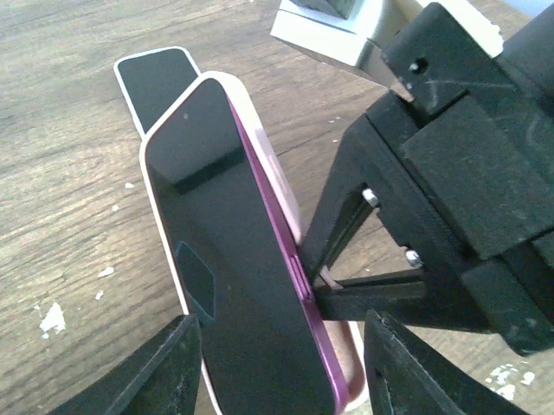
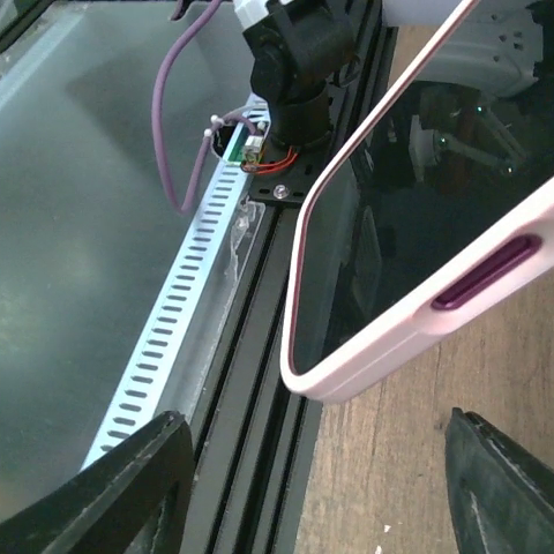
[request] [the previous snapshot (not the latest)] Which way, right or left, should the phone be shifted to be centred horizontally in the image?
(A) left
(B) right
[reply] (B)
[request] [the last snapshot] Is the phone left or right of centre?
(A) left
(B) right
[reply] (B)
